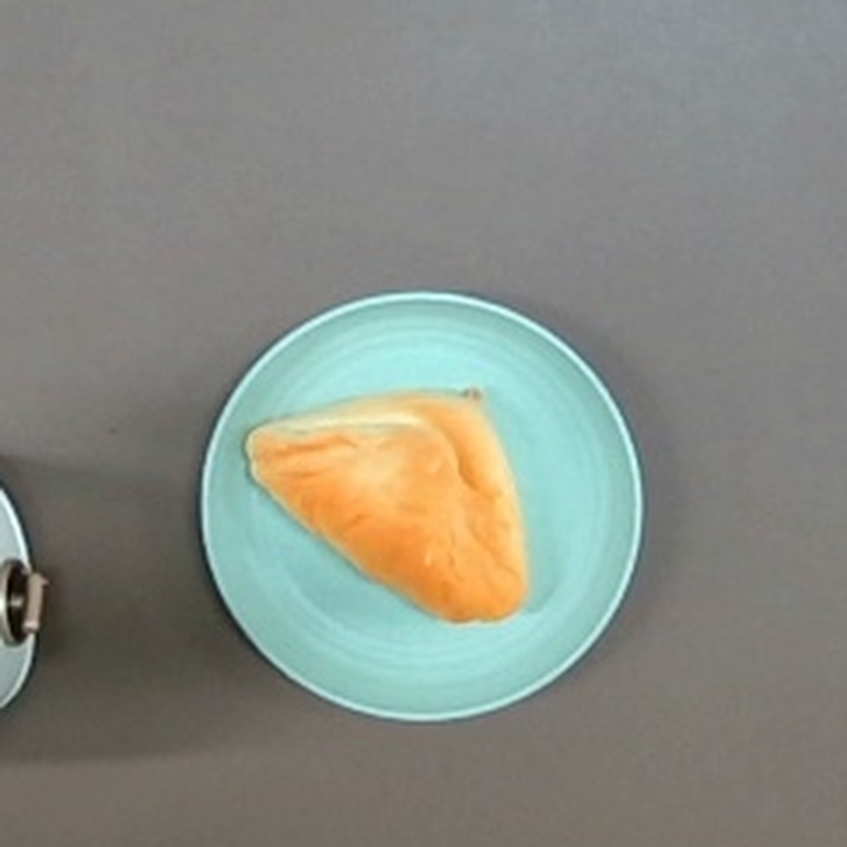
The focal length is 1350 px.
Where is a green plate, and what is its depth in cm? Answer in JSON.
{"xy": [327, 624], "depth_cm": 64.2}
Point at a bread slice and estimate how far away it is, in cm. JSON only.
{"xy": [397, 477], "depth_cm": 58.6}
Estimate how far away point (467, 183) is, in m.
0.61
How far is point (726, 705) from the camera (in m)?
0.65
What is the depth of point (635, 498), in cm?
61.1
